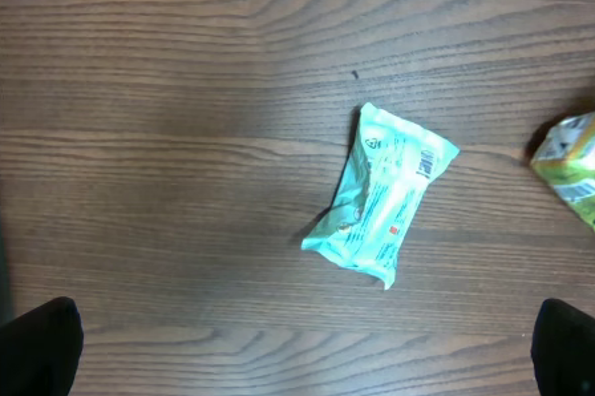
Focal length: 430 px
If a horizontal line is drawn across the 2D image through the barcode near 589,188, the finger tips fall below it.
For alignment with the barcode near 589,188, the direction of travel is right.
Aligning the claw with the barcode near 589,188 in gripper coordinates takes 215 millimeters right and 80 millimeters down.
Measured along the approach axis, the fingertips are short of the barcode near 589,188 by 211 millimeters.
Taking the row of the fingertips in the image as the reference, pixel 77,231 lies above it.
